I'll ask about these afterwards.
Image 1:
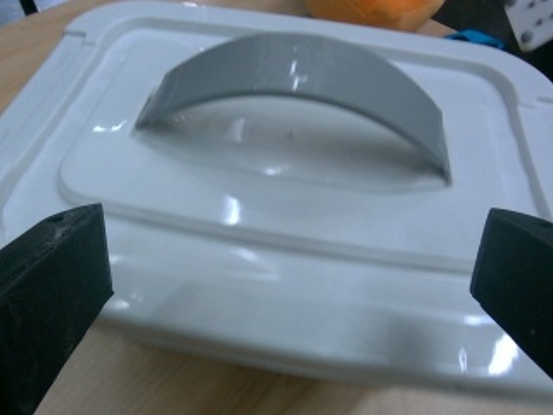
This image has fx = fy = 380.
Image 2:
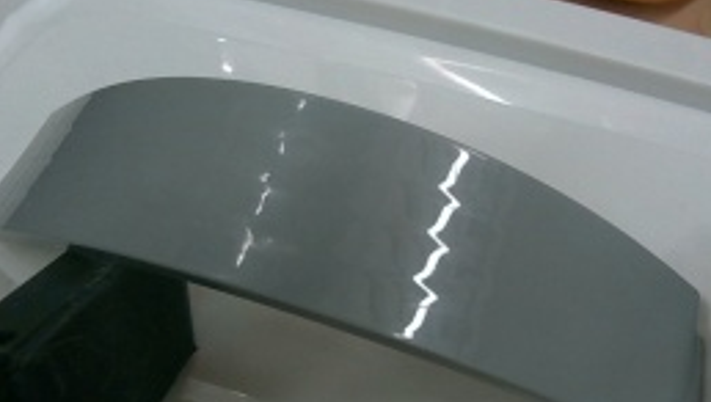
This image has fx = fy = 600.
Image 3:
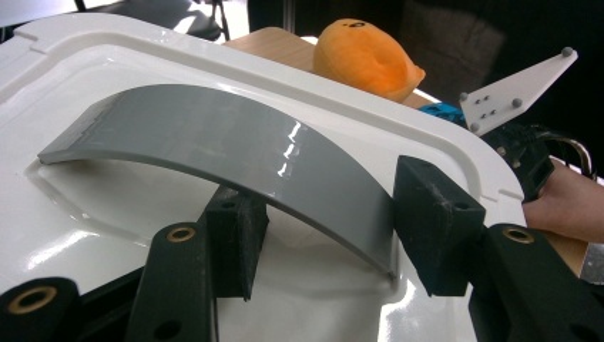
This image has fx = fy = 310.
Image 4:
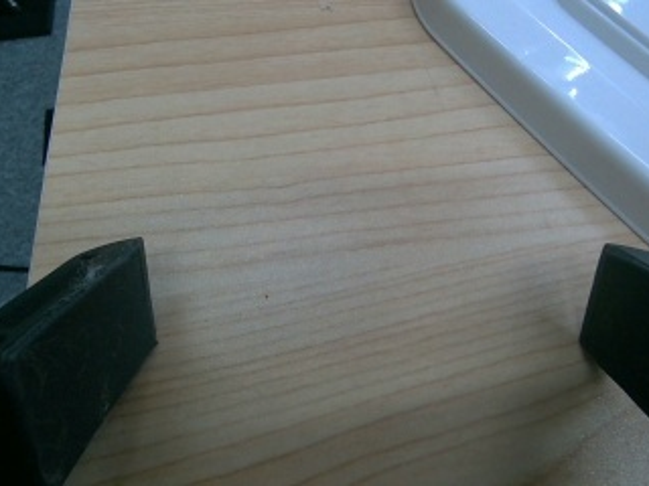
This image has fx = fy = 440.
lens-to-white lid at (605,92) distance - 4.4 inches
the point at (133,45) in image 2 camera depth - 6.2 inches
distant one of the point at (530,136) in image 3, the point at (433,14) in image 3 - The point at (433,14) in image 3
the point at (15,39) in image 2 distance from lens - 6.3 inches
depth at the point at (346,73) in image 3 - 15.1 inches
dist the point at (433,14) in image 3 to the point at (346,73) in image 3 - 40.4 inches
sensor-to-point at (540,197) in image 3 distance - 10.6 inches
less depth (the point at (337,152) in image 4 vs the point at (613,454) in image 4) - The point at (613,454) in image 4
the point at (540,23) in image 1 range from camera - 9.1 inches
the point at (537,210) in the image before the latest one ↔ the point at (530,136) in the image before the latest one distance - 2.8 inches
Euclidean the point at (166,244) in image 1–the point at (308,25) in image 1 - 6.4 inches
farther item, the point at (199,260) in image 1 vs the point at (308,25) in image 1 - The point at (308,25) in image 1
